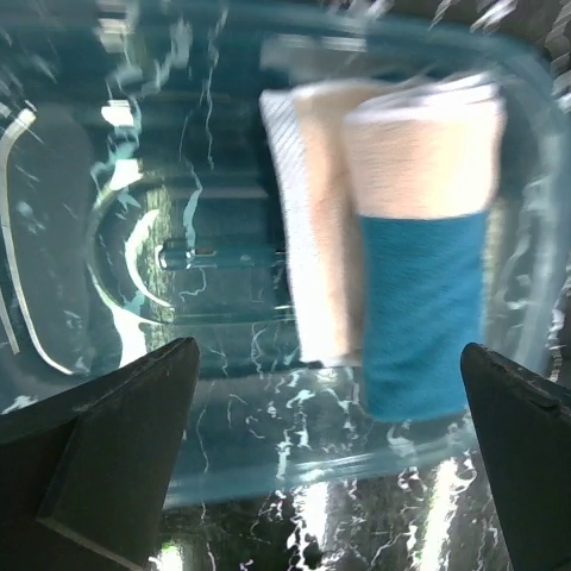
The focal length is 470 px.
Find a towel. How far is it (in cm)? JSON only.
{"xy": [421, 145], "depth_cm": 22.2}
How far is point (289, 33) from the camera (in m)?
0.271
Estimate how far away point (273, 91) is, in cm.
27.8
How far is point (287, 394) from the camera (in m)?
0.350
